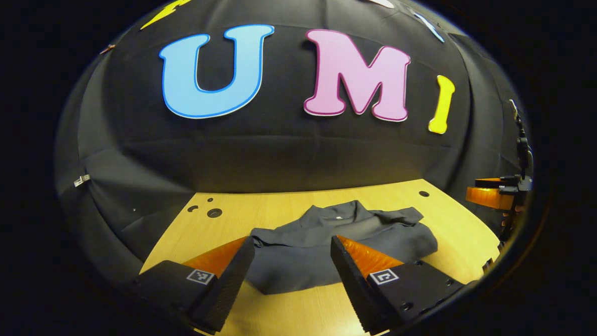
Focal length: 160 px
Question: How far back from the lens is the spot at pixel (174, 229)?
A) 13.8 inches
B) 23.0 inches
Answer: A)

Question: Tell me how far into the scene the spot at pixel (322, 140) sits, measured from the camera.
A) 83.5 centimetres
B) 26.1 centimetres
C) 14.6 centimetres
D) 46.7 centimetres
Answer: D)

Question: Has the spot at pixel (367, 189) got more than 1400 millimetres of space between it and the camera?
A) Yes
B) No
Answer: B)

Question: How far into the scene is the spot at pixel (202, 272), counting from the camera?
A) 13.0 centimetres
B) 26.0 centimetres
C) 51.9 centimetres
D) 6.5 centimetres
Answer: D)

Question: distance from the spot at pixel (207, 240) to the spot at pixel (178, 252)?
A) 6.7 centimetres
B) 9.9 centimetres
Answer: B)

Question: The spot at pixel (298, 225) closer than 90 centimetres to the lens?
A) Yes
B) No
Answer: A)

